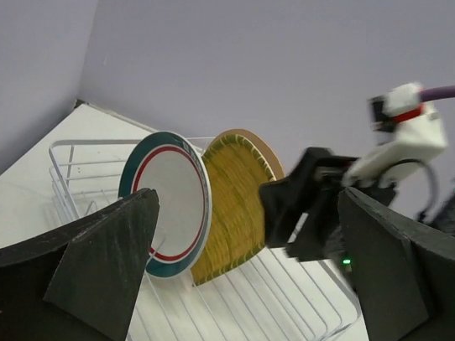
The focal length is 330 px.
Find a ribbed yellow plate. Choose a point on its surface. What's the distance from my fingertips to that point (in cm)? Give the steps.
Where the fingertips would meet: pixel (248, 194), depth: about 14.9 cm
Ribbed yellow plate: pixel (233, 204), depth: about 47.3 cm
Forward = object depth - fingertip depth = 47.3 - 14.9 = 32.4 cm
Right of the fingertips: about -3.3 cm
Down from the fingertips: about 5.0 cm
Total distance = sqrt(forward^2 + right^2 + down^2) = sqrt(32.4^2 + (-3.3)^2 + 5.0^2) = 32.9 cm
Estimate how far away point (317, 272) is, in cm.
64.5
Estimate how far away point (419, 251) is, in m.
0.078
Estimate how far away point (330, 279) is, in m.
0.647
